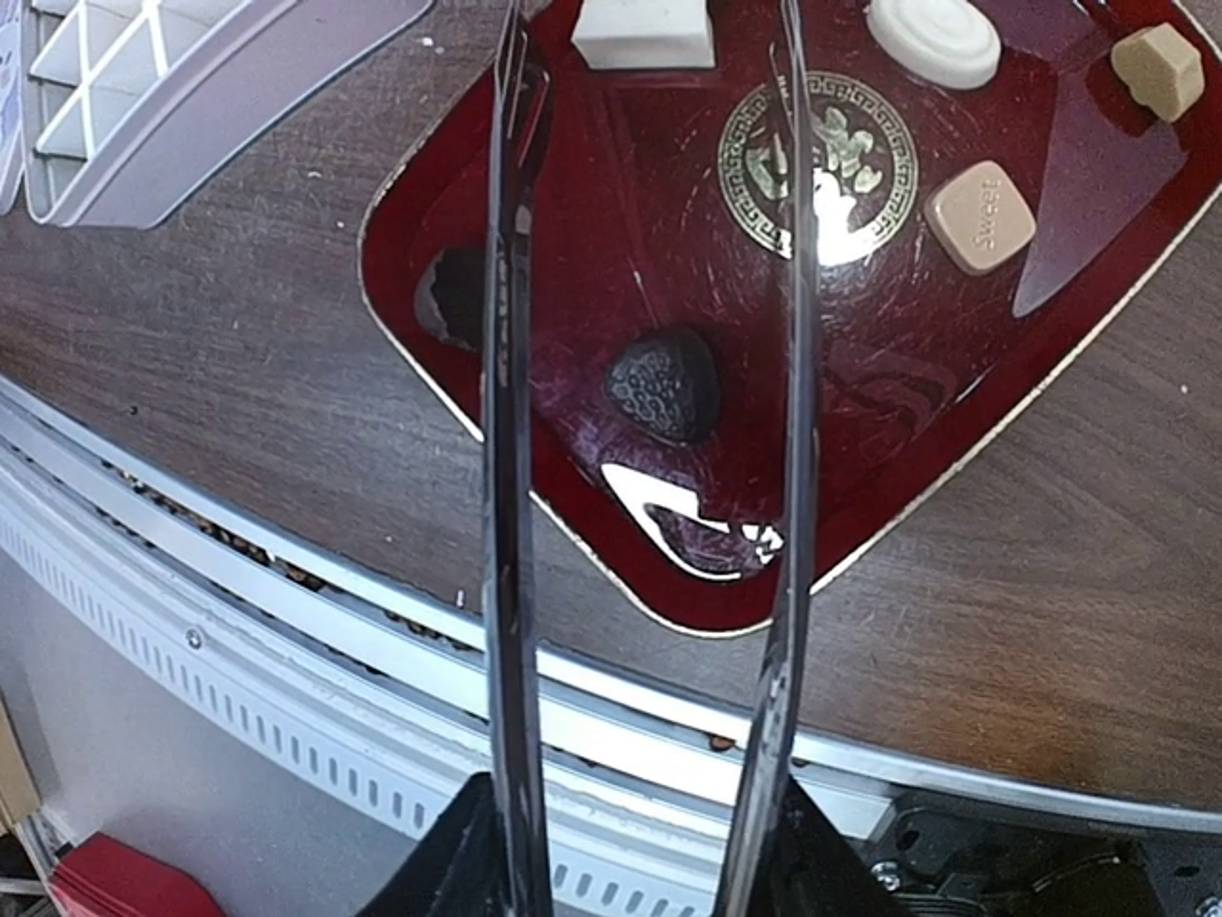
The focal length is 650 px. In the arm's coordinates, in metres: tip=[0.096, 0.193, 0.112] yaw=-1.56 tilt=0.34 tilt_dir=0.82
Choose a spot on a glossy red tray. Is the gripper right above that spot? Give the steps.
Glossy red tray: at (655, 214)
Spot straight below the gripper: (714, 580)
Offset right in the picture ≈ -0.016 m
Offset up in the picture ≈ 0.104 m
Picture right, in the arm's axes = (cos(yaw), sin(yaw)) = (cos(-1.56), sin(-1.56)) = (0.011, -1.000)
Picture up, in the arm's axes = (-sin(yaw), cos(yaw)) = (1.000, 0.011)
Move = offset right × picture right + offset up × picture up = -0.016 × (0.011, -1.000) + 0.104 × (1.000, 0.011) = (0.104, 0.017) m
New position = tip + move = (0.096, 0.193) + (0.104, 0.017) = (0.200, 0.210) m
Length of the move = √(0.104² + 0.017²) = 0.105 m
Lined up (within 0.02 m)? 0.105 ≥ 0.02, so no
